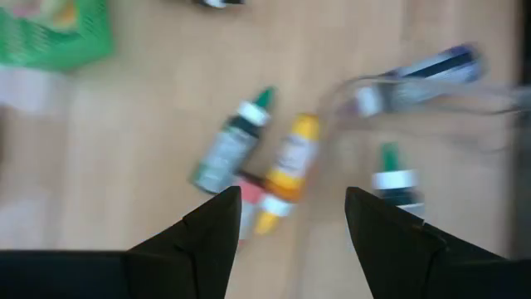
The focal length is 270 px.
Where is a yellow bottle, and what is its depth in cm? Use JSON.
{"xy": [284, 178], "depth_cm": 24.2}
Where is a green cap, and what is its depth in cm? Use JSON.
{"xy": [264, 100], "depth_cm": 26.3}
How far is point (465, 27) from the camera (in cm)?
25.0
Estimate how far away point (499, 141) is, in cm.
24.0
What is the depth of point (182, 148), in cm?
30.2
